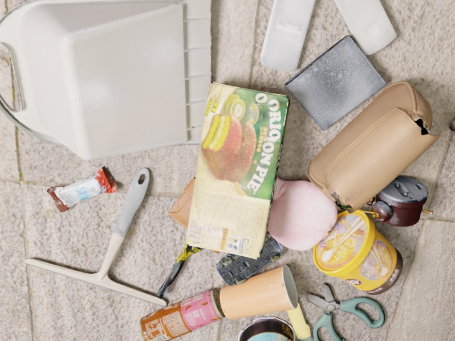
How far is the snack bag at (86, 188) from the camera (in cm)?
81.3
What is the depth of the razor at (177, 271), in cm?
89.6
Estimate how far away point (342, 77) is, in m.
0.766
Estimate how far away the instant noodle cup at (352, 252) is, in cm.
87.7
